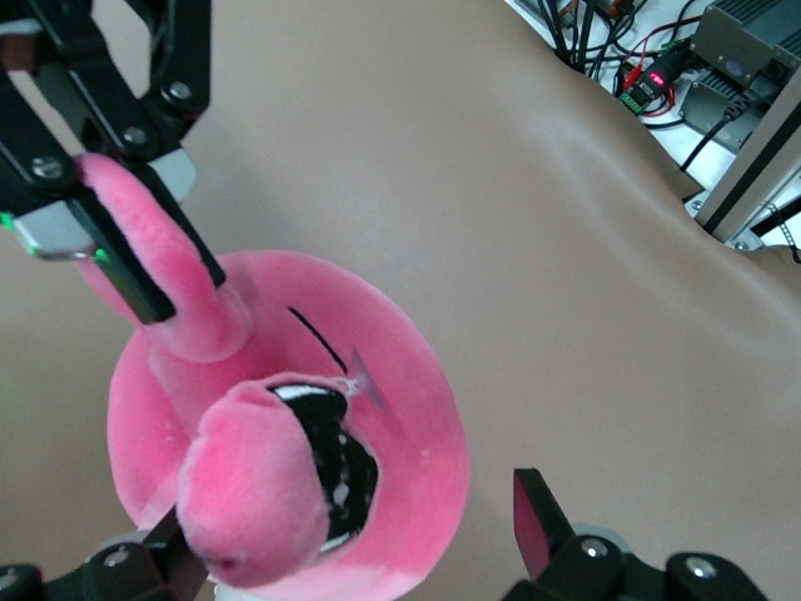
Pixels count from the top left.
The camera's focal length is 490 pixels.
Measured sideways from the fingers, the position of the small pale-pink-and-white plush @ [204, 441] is 4.2 centimeters left.
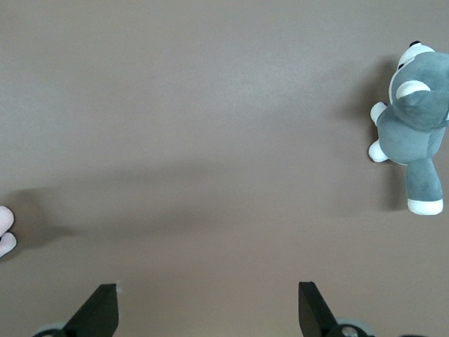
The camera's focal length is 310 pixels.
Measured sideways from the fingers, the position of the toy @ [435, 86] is 30.0 centimeters right.
